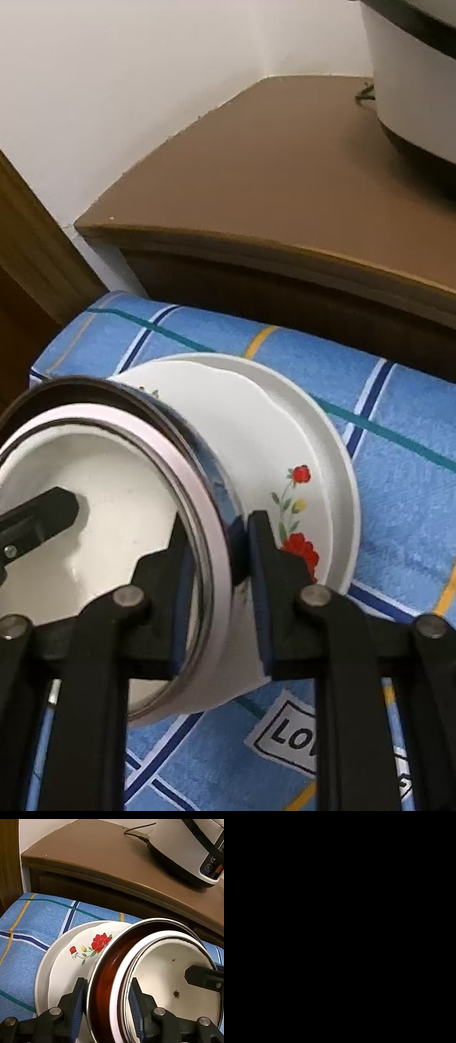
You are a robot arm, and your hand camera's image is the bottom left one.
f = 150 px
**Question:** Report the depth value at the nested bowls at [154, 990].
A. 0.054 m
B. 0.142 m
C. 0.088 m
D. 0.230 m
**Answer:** B.

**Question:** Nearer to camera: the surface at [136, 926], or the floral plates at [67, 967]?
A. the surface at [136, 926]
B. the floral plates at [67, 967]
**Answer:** A.

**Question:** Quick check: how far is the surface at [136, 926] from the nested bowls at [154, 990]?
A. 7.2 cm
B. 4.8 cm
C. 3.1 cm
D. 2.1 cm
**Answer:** A.

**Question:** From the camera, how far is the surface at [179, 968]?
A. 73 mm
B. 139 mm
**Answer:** B.

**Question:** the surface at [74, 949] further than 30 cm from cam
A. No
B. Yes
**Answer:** A.

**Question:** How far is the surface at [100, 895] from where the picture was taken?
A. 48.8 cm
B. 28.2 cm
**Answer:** B.

